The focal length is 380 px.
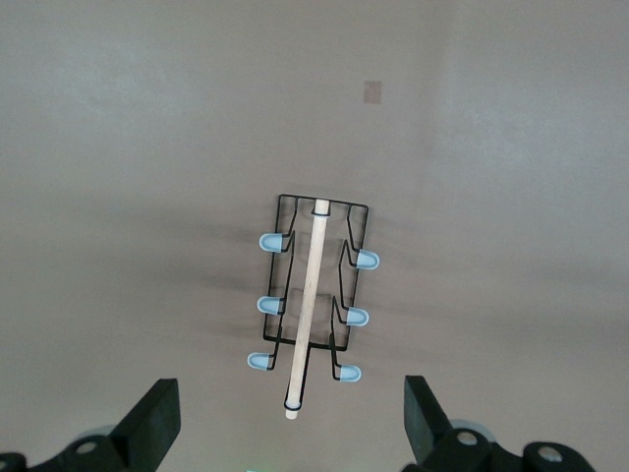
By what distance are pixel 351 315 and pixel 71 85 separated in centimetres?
50.6

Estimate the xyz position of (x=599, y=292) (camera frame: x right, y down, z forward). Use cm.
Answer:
(41.9, 7.8, 56.2)

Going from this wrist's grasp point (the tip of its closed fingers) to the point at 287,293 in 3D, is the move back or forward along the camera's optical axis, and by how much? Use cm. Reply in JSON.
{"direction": "forward", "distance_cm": 41.7}

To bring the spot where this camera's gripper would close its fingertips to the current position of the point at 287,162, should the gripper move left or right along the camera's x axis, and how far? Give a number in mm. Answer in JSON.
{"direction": "left", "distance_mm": 33}

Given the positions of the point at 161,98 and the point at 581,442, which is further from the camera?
the point at 581,442

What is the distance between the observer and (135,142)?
54.9 cm

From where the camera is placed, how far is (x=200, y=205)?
56.3 centimetres

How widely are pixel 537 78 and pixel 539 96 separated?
0.025 metres

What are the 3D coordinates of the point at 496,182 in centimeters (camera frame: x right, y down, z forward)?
(25.4, -8.2, 53.8)

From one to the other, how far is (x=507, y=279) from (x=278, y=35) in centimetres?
47.8

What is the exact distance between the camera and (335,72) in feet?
1.704

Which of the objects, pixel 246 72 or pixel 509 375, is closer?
pixel 246 72

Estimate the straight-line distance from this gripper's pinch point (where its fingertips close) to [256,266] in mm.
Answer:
422

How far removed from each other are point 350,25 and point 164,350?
1.830ft

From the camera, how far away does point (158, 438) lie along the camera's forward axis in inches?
5.15

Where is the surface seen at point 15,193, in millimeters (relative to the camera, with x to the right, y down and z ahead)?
(-457, -71, 570)

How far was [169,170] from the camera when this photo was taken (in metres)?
0.555

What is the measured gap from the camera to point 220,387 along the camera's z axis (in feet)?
2.029

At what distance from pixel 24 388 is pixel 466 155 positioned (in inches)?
31.42

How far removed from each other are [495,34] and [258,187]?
0.380 metres

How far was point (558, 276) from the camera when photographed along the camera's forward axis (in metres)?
0.560

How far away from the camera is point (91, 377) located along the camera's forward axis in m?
0.624

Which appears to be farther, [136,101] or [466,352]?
[466,352]

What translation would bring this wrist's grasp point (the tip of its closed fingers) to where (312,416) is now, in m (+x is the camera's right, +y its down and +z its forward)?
(0.001, 0.226, 0.457)

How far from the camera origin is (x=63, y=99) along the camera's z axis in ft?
1.776
